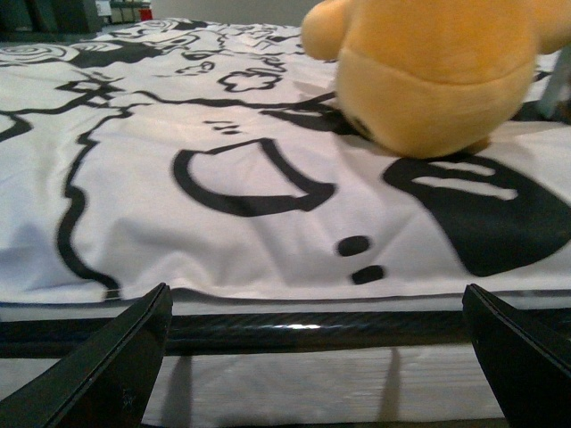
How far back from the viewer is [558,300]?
15.6cm

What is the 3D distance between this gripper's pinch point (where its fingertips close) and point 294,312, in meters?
0.065

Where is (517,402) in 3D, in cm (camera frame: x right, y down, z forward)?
(5.3, 4.2, 8.0)

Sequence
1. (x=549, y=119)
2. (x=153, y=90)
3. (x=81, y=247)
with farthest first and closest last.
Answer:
1. (x=153, y=90)
2. (x=549, y=119)
3. (x=81, y=247)

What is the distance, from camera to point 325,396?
171 mm

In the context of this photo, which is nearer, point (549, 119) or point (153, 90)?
point (549, 119)

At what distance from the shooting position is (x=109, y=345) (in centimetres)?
7.3

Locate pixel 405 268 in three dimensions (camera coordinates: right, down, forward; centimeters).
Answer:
(5.4, 2.3, 16.1)

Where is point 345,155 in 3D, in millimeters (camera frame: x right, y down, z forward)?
(33, -34, 193)

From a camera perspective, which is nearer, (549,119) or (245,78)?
(549,119)

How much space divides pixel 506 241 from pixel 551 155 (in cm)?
7.8

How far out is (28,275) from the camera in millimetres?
156

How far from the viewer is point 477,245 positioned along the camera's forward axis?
0.156 m

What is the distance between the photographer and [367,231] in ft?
0.525

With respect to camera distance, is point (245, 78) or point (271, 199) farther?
point (245, 78)

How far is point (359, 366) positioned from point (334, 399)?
0.021m

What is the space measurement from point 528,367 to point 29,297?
0.595 feet

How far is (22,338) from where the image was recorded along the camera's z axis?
15.5 centimetres

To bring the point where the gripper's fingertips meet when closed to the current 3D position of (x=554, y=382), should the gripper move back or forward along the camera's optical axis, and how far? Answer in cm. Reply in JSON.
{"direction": "back", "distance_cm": 3.0}

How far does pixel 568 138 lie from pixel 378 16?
14.4 cm

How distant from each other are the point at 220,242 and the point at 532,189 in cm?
15.1

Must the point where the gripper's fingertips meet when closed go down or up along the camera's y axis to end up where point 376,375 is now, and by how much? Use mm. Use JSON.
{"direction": "down", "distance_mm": 53}

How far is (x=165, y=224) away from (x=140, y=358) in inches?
3.30

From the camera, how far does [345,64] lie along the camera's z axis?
0.635 feet

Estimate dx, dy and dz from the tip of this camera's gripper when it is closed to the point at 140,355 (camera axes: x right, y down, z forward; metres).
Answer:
(-0.042, 0.010, -0.018)

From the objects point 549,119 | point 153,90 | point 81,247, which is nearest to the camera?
point 81,247

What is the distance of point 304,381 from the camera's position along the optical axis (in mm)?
168
